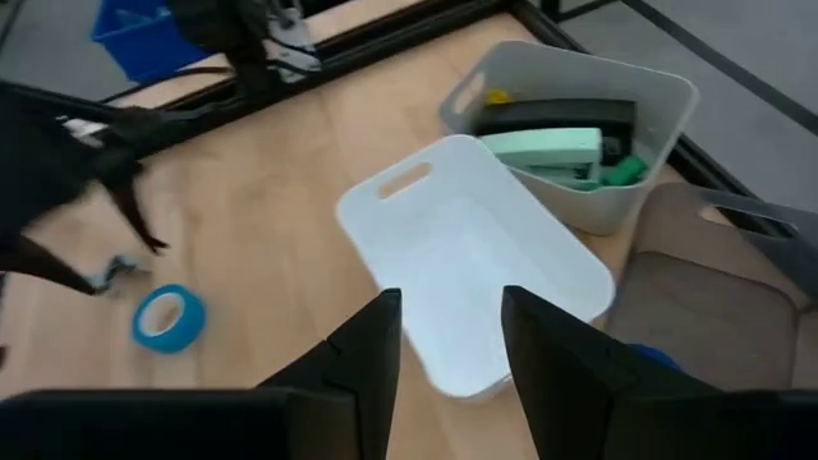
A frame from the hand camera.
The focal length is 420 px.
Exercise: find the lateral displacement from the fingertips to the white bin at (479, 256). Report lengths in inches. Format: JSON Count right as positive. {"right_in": 2.1}
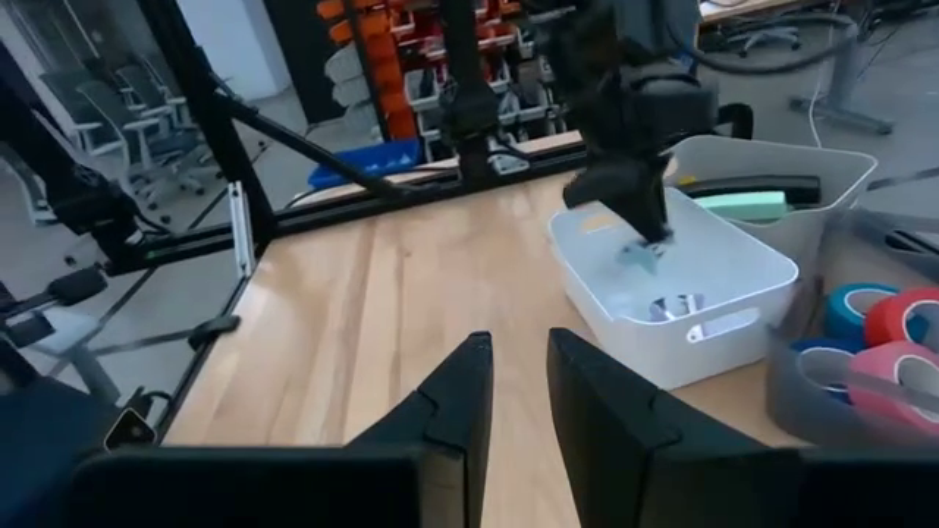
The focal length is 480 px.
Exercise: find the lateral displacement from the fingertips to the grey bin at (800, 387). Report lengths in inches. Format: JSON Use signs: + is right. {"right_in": 8.0}
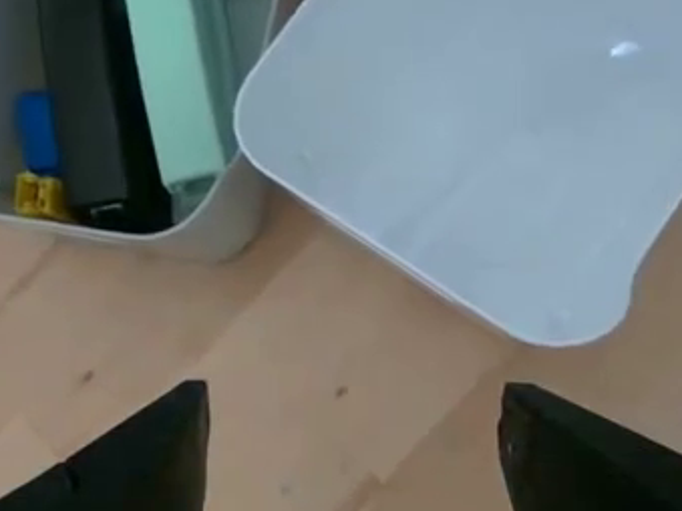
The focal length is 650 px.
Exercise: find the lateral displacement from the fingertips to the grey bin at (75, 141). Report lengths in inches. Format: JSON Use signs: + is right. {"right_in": -3.9}
